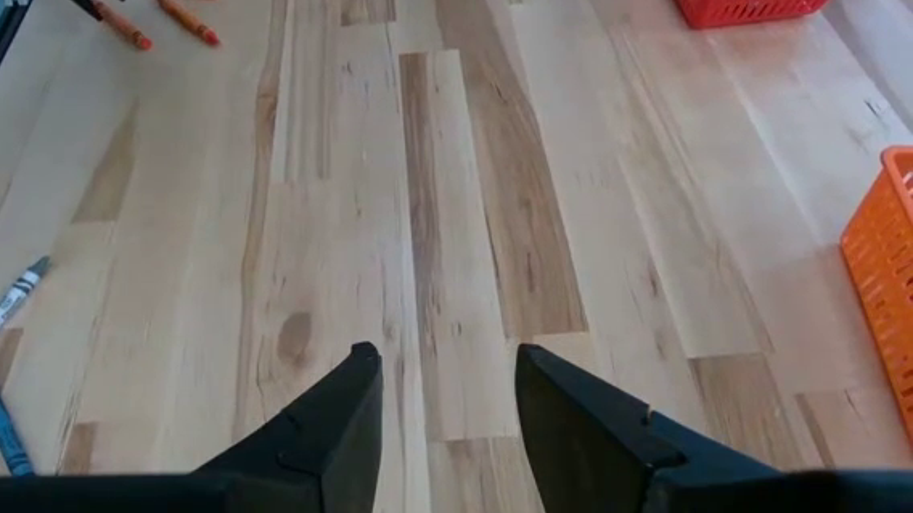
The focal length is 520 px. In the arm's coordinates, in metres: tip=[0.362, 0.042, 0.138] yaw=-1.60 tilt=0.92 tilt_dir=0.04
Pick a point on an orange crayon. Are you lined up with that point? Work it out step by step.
Orange crayon: pixel (179, 16)
Spot straight below the gripper: (459, 491)
Gap right in the image ~ -0.212 m
Gap up in the image ~ 0.359 m
Image right, in the arm's axes = (cos(yaw), sin(yaw)) = (cos(-1.60), sin(-1.60)) = (-0.029, -1.000)
Image up, in the arm's axes = (-sin(yaw), cos(yaw)) = (1.000, -0.029)
Move = gap right * image right + gap up * image up = -0.212 * (-0.029, -1.000) + 0.359 * (1.000, -0.029) = (0.365, 0.202) m
New position = tip + move = (0.362, 0.042) + (0.365, 0.202) = (0.727, 0.244) m
Distance to move = sqrt(0.365**2 + 0.202**2) = 0.417 m
Lined up (within 0.02 m)? 0.417 >= 0.02, so no
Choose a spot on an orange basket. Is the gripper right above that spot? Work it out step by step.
Orange basket: pixel (878, 230)
Spot straight below the gripper: (459, 491)
Gap right in the image ~ 0.206 m
Gap up in the image ~ 0.109 m
Image right, in the arm's axes = (cos(yaw), sin(yaw)) = (cos(-1.60), sin(-1.60)) = (-0.029, -1.000)
Image up, in the arm's axes = (-sin(yaw), cos(yaw)) = (1.000, -0.029)
Move = gap right * image right + gap up * image up = 0.206 * (-0.029, -1.000) + 0.109 * (1.000, -0.029) = (0.103, -0.209) m
New position = tip + move = (0.362, 0.042) + (0.103, -0.209) = (0.465, -0.167) m
Distance to move = sqrt(0.103**2 + (-0.209)**2) = 0.233 m
Lined up (within 0.02 m)? 0.233 >= 0.02, so no
